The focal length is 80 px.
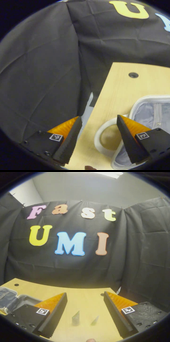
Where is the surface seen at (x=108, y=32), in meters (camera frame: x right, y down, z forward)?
(0.196, -0.574, 0.514)

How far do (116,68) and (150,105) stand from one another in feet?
1.177

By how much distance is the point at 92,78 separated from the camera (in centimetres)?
107.1

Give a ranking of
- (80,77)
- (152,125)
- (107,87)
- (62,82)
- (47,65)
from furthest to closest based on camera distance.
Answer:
(80,77) > (62,82) > (47,65) > (107,87) > (152,125)

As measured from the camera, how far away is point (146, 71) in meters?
0.371

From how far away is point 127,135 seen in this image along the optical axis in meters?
0.065

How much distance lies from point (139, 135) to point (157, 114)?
267 mm

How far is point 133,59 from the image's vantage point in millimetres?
585

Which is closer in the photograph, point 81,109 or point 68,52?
point 68,52

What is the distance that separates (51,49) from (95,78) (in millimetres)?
719

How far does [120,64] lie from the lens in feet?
1.679

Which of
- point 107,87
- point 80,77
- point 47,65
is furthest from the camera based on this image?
point 80,77

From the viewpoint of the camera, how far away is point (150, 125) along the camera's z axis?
158 millimetres

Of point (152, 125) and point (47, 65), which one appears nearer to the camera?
point (152, 125)

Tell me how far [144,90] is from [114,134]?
276 millimetres

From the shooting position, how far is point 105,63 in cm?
79.8

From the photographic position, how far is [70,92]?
76.5 cm

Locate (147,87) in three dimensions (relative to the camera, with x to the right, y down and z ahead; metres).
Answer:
(0.320, 0.017, 0.288)

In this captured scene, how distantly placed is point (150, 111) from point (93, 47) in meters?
0.814

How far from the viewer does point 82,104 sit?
0.976 metres

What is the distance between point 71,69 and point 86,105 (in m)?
0.645

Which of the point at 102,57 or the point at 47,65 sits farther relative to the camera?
the point at 102,57

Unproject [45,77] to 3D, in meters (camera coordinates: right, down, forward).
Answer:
(-0.305, -0.064, 0.522)
